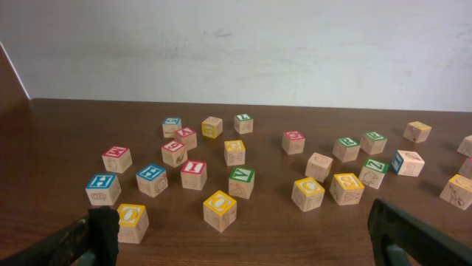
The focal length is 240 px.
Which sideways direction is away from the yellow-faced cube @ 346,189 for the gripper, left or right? Left.
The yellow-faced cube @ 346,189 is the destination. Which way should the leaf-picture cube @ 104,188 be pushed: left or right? Right.
